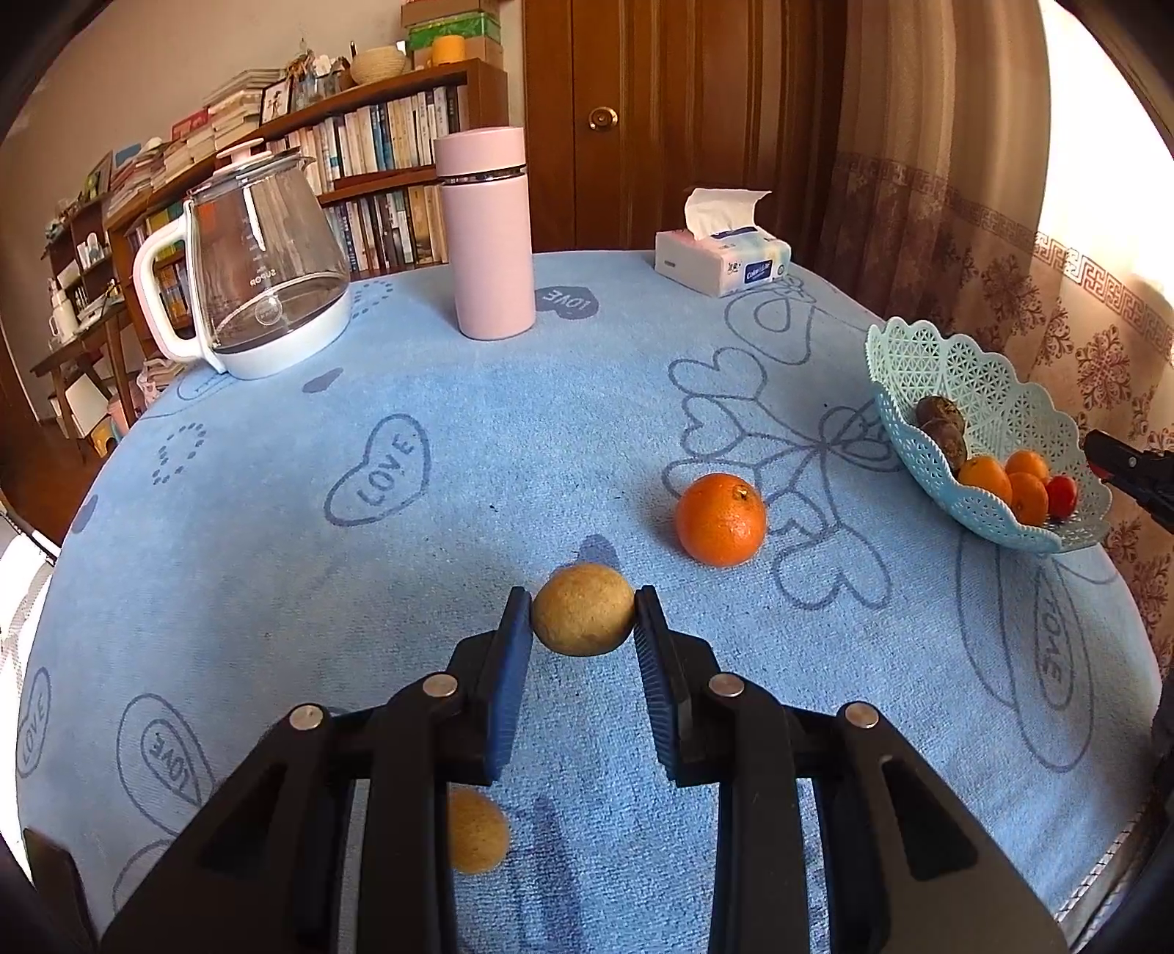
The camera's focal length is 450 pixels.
**If I tell someone to run a cable straight from the camera to one object, which needs more cable, the brown kiwi-like fruit near <931, 405> or the tissue pack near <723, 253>?**
the tissue pack

**From the camera's view, which side of the small brown fruit near <585, 610> faces away from the brown kiwi-like fruit near <931, 405>, left or right, so a sideways reach there won't hit the brown kiwi-like fruit near <931, 405>?**
left

**If the orange near <719, 511> and the tissue pack swapped places, would the orange near <719, 511> look smaller to the camera afterward?**
yes

**If the ratio of the length of the small brown fruit near <585, 610> to the length of the pink flask were reported as less than 1, would that be an error?**
no

**If someone assumed the pink flask was exactly as large as the small brown fruit near <585, 610>, would they underestimate or overestimate the size of the pink flask?**
underestimate

**In a mirror-image copy of this photo, is the brown kiwi-like fruit near <931, 405> to the right or left of the small brown fruit near <585, 610>?**
left

